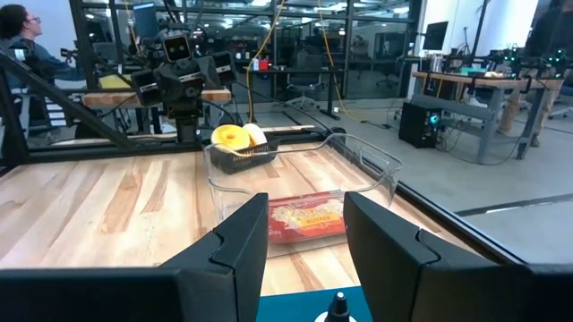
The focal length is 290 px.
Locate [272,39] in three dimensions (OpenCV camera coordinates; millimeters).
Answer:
(-195, -1796, 4382)

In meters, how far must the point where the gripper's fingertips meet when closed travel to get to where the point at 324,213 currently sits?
0.316

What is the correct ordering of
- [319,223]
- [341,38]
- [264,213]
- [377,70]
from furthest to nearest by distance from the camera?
[377,70] → [341,38] → [319,223] → [264,213]

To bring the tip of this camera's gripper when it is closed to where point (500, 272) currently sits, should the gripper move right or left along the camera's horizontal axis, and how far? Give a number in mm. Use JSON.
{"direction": "right", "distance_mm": 19}

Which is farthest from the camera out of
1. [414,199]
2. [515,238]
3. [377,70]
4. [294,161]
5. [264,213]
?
[377,70]

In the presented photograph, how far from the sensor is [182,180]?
0.577 metres

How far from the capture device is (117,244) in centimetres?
38.5

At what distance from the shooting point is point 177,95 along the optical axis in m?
0.515

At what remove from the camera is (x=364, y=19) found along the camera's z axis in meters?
4.784

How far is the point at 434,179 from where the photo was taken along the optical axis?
8.436 feet

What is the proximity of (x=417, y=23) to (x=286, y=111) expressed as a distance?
262.1 cm

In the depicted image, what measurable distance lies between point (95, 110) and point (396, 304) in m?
1.857

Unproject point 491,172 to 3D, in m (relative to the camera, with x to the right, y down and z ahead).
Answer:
(1.952, 0.123, 2.735)

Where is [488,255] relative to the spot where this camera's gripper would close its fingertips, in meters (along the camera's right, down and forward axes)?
(0.244, 0.102, 0.253)

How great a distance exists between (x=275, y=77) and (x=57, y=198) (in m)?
4.395

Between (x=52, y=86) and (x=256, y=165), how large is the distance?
464 millimetres

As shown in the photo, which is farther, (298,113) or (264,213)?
(298,113)

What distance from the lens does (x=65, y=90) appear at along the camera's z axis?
5.131 feet

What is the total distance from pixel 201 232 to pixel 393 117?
4.594 m

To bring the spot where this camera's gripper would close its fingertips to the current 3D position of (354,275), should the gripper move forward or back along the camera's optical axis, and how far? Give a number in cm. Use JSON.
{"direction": "forward", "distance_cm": 23.1}

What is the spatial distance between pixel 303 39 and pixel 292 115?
3.869 ft

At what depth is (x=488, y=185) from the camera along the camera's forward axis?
2463mm

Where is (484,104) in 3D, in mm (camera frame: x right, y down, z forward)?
(2025, -559, 2939)

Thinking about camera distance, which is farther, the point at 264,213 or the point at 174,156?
the point at 174,156

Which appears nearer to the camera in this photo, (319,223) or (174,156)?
(319,223)

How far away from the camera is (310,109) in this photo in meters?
4.950

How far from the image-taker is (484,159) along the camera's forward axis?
2945 millimetres
